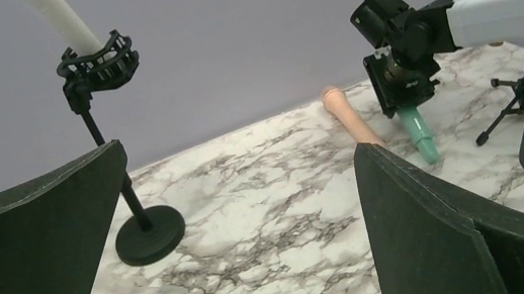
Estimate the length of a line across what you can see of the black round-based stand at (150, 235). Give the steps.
True size ≈ 10.5 cm
Opposite edges: (119, 255), (181, 217)
Size in pixels = √((181 − 119)² + (255 − 217)²) = 73 px
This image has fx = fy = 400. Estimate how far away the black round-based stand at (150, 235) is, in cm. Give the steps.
Distance from the camera = focal length × true size / size in pixels = 400 × 10.5 / 73 = 57.5 cm
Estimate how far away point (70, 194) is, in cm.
10.6
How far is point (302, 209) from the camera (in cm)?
60.4
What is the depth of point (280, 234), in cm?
57.2
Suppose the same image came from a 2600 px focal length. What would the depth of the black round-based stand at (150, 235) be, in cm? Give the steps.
Distance from the camera = focal length × true size / size in pixels = 2600 × 10.5 / 73 = 374.0 cm
